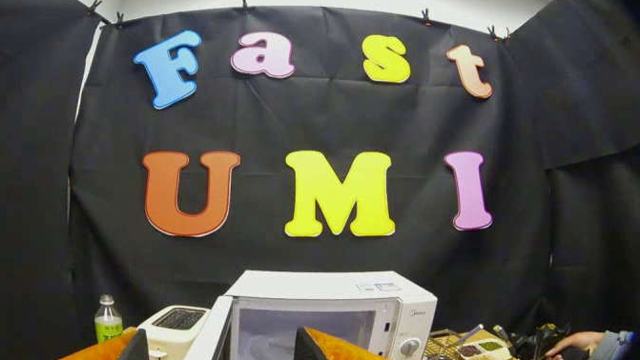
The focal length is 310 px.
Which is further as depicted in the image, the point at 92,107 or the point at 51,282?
the point at 92,107

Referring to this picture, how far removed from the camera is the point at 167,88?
2.947ft

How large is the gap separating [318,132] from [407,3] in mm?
907

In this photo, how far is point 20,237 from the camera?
521 mm

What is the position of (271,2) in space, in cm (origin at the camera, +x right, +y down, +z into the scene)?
(-13.5, -82.3, 103.7)

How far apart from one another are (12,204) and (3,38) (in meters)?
0.61

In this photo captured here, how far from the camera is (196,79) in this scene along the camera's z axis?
0.93m

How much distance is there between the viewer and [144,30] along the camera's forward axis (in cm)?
93.4

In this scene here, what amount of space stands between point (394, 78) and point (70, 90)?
3.724ft

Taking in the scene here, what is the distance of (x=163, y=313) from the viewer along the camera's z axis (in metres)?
0.51

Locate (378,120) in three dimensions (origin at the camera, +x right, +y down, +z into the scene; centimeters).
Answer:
(20.1, -22.2, 98.9)

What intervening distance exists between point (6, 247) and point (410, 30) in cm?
164.2

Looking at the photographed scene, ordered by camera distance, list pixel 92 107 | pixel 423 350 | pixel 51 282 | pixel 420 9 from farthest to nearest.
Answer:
pixel 420 9 → pixel 92 107 → pixel 51 282 → pixel 423 350

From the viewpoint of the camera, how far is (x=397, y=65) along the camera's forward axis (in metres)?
1.04

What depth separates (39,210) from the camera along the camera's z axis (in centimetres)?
59.9

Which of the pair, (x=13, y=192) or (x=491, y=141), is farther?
(x=491, y=141)

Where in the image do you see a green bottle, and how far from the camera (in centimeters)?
(108, 320), 41.8 centimeters

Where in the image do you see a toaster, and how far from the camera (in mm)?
(171,337), 415 mm

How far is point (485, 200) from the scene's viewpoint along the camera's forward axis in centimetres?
95.1
